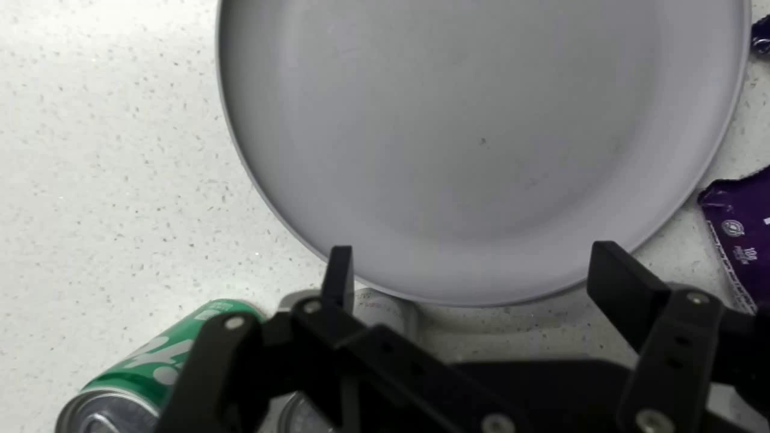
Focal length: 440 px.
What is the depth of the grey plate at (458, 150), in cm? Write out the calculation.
Real span: about 24.8 cm
Edge pixels: (238, 153), (714, 153)
Span in pixels = 714 - 238 = 476 px
Depth = focal length * real span / span in pixels = 440 * 24.8 / 476 = 22.9 cm
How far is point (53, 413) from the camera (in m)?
0.300
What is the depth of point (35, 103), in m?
0.265
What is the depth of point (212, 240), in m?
0.269
